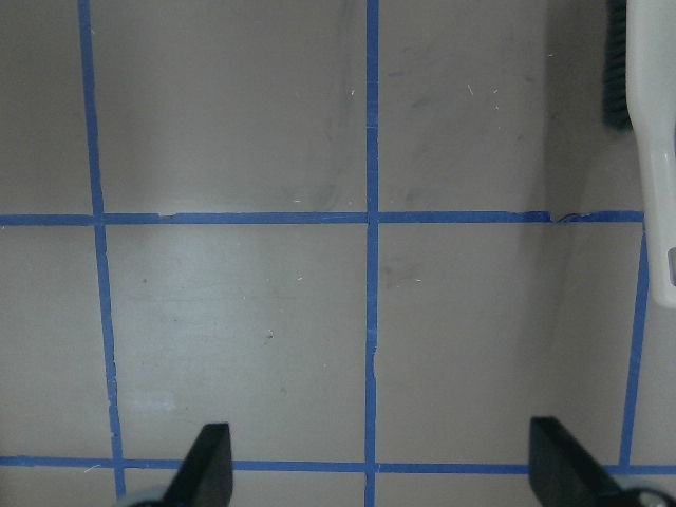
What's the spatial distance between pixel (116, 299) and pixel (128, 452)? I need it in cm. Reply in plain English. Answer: I'd say 15.3 cm.
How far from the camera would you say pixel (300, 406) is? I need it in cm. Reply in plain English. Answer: About 46.0 cm from the camera.
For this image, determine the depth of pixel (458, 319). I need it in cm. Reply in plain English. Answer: That's 44.0 cm.
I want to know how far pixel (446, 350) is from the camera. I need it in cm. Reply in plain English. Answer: The camera is 44.6 cm from pixel (446, 350).
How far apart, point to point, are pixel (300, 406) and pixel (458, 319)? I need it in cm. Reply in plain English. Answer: 16.8 cm or so.
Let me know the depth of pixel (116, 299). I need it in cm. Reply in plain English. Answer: Roughly 44.9 cm from the viewpoint.
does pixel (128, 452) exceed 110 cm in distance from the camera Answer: Nope
